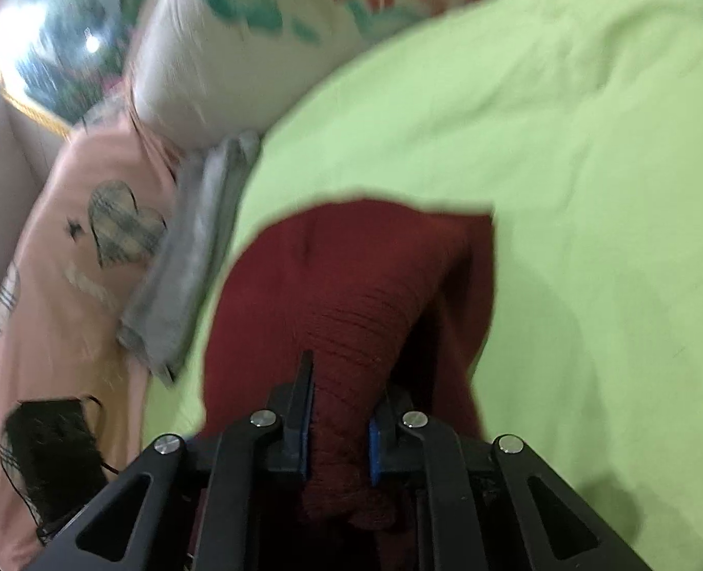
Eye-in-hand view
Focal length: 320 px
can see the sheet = yes
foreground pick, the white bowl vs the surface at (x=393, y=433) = no white bowl in this image
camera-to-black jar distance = not visible
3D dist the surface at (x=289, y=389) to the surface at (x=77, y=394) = 0.625 m
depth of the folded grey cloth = 0.537 m
